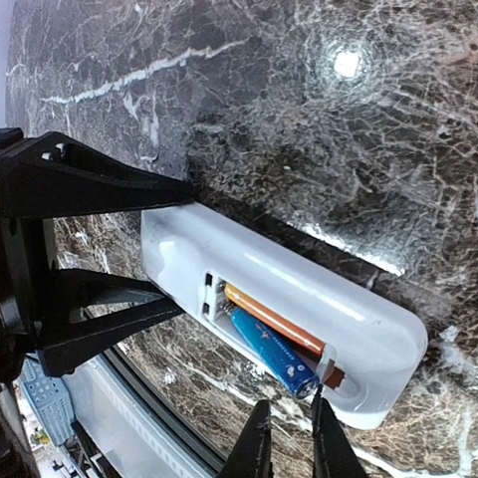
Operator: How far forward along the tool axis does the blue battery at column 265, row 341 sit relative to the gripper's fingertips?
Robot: The blue battery at column 265, row 341: 2.5 centimeters.
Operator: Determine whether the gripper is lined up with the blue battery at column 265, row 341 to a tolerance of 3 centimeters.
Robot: yes
